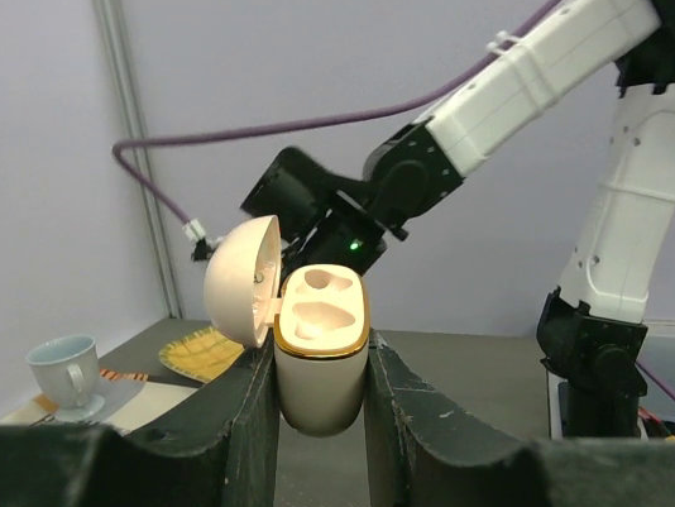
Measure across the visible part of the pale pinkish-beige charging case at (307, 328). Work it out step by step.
Real size: about 5.4 cm
Endpoints: (233, 230), (362, 400)
Apparent size = sqrt((362 - 233)^2 + (400 - 230)^2) = 213 px
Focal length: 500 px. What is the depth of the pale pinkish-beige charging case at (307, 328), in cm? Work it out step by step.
Distance = focal length * real size / apparent size = 500 * 5.4 / 213 = 12.7 cm
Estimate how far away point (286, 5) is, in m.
0.770
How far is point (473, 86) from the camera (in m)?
0.376
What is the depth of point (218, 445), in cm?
6.7
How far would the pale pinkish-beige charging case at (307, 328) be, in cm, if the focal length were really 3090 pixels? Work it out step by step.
Distance = focal length * real size / apparent size = 3090 * 5.4 / 213 = 78.3 cm
